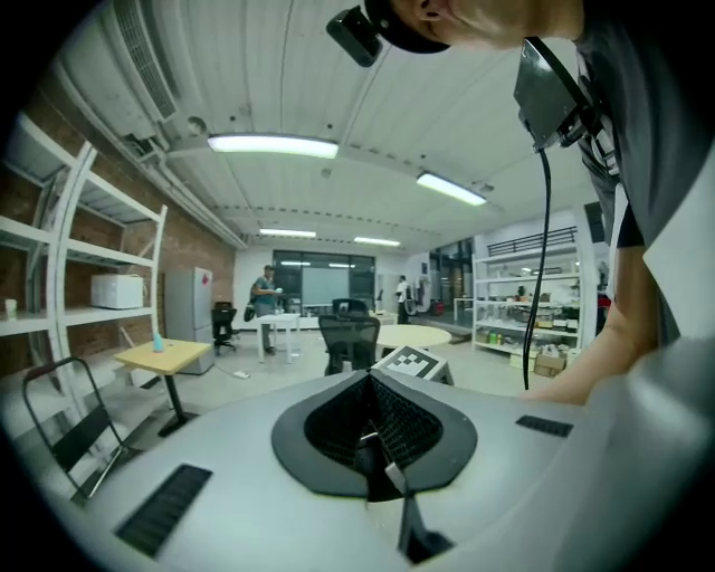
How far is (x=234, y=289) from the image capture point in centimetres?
420.1

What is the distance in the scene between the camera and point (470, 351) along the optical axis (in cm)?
300.6

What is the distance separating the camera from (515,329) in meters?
2.29

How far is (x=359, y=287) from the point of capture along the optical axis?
5325 mm

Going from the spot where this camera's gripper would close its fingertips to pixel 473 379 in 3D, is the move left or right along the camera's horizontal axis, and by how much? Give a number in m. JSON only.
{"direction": "right", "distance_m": 1.512}

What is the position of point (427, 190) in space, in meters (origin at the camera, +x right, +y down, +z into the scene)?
(1.086, -1.629, 2.575)

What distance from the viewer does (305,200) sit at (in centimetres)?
293.4

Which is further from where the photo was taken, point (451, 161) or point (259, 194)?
point (259, 194)

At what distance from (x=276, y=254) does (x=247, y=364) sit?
3.25 meters

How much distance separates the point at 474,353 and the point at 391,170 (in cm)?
351.5

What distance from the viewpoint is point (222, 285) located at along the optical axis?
11.887ft

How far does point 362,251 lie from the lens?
5419 mm

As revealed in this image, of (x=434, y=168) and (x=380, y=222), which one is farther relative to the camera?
(x=380, y=222)

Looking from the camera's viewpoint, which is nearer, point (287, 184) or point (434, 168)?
point (434, 168)

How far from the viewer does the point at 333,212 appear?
3516 millimetres

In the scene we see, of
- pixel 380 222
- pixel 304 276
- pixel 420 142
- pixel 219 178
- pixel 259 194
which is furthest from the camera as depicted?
pixel 304 276

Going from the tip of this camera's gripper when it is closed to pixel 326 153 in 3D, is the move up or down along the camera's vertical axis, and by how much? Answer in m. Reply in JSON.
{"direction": "up", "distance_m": 1.325}

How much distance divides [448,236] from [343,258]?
10.551 ft

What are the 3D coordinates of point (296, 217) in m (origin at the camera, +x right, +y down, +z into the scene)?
(-1.454, -1.477, 3.370)

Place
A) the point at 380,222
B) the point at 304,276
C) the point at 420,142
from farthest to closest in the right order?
the point at 304,276 → the point at 380,222 → the point at 420,142

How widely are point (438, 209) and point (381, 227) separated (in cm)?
149.1

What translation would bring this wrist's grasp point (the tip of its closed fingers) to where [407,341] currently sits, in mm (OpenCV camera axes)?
(391, 463, 1379)

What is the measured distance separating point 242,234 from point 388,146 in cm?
454.5

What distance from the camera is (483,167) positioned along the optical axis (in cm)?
177.7

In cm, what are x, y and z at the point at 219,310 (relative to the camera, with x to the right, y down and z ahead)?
(-251.1, 43.1, 240.3)

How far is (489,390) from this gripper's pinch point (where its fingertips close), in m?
2.48

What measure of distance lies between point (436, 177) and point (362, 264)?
12.506 ft
